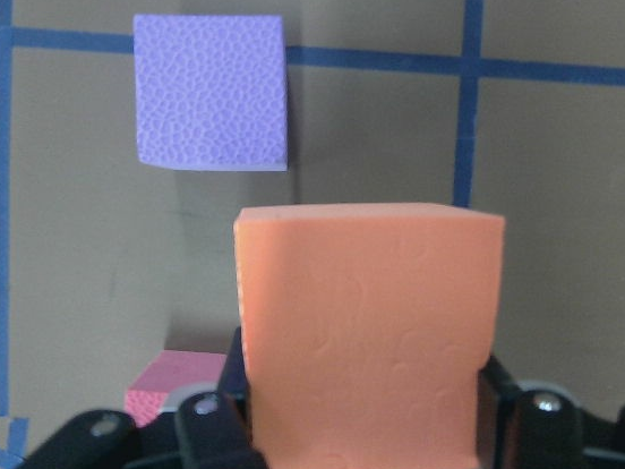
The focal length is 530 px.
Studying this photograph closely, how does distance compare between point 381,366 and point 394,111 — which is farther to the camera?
point 394,111

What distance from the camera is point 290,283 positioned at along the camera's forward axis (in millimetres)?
126

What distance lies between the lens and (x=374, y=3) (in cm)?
27.1

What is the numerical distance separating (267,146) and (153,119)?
0.047 meters

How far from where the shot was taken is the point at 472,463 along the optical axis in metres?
0.136

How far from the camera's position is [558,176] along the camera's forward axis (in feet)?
0.922

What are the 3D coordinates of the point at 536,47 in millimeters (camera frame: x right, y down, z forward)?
(117, -98, 274)

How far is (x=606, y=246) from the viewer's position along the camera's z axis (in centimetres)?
28.5

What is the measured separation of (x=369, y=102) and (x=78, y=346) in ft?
0.660

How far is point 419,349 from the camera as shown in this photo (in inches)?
5.19

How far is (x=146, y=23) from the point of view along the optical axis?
0.209 m

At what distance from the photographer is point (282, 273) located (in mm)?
125

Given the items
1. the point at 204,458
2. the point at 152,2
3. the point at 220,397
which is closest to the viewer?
the point at 204,458

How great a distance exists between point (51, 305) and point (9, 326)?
0.083ft

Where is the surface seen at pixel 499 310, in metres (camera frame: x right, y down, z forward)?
(0.102, 0.042, 0.287)

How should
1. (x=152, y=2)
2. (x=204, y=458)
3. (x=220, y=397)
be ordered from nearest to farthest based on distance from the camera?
(x=204, y=458), (x=220, y=397), (x=152, y=2)

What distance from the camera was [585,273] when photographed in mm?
286

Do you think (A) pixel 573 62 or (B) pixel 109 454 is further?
(A) pixel 573 62

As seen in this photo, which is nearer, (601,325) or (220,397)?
(220,397)

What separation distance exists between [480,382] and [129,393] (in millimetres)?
158

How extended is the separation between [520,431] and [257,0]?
0.241 metres

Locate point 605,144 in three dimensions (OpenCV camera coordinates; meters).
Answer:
(0.156, -0.048, 0.280)

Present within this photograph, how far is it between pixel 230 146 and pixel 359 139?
0.087 m
